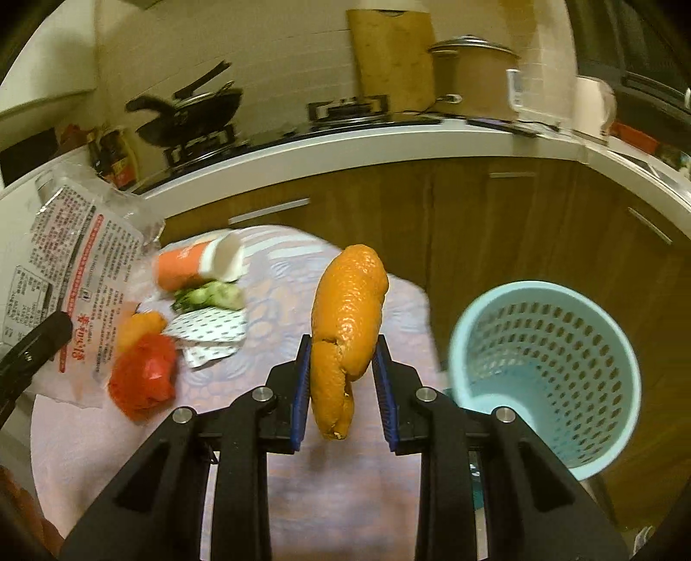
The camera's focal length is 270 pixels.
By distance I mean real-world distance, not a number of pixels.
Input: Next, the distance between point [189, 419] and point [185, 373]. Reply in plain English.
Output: Looks like 18.9 cm.
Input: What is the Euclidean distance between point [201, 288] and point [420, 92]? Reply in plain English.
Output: That's roughly 94.5 cm.
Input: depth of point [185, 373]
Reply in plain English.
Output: It's about 20.9 cm away.
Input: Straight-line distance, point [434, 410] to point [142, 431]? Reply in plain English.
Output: Estimated: 24.7 cm.
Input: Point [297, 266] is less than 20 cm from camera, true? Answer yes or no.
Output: no
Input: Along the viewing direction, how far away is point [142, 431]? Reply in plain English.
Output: Depth: 15.8 cm.
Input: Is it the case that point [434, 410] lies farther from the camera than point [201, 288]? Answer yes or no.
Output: no
